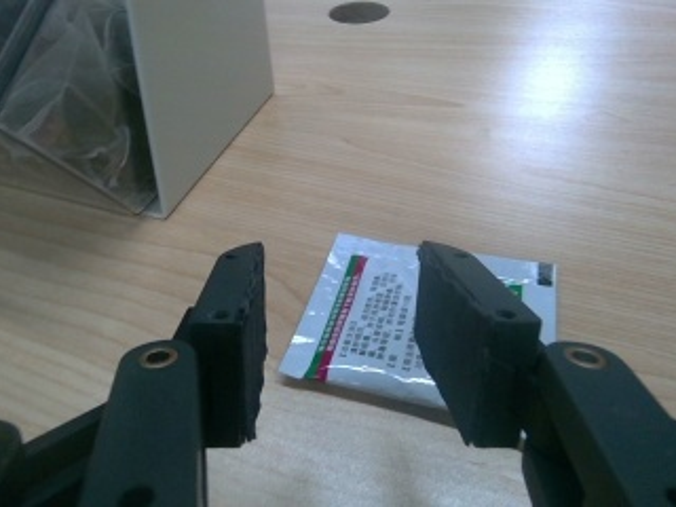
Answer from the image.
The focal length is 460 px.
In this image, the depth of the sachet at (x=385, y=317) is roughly 16 cm.
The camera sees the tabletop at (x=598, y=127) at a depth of 25 cm.
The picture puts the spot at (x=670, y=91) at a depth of 27 cm.
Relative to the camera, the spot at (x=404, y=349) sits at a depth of 15 cm.
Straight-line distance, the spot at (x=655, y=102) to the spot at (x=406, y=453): 25 cm.
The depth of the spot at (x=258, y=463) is 14 cm.
